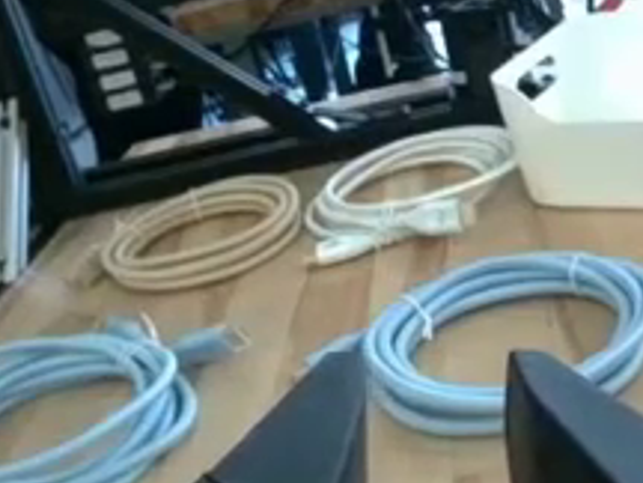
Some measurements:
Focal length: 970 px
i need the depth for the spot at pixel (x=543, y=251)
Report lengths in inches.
21
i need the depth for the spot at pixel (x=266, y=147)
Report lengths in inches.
30
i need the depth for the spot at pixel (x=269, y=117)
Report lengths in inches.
30
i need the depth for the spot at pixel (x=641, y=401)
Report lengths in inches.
15
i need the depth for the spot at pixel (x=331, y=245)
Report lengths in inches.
24
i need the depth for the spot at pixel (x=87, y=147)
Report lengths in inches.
33
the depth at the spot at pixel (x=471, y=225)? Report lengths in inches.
23
